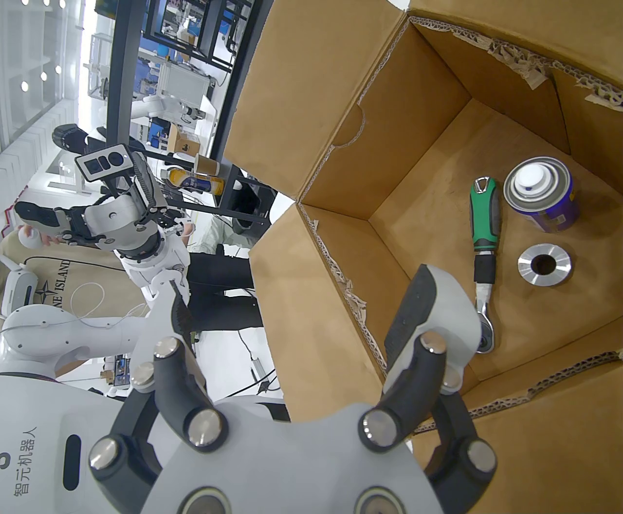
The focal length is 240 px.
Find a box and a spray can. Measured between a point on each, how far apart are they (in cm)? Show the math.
Box: pixel (377, 111), depth ≈ 27.3 cm
Spray can: pixel (178, 177), depth ≈ 80.2 cm
Difference across the image ≈ 52.7 cm
Depth difference = 80.2 − 27.3 = 52.9 cm
Straight-line distance = √(difference across the image² + depth difference²) = √(52.7² + 52.9²) = 74.7 cm
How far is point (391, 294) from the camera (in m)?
0.300
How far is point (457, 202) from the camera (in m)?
0.303
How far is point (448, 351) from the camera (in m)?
0.075
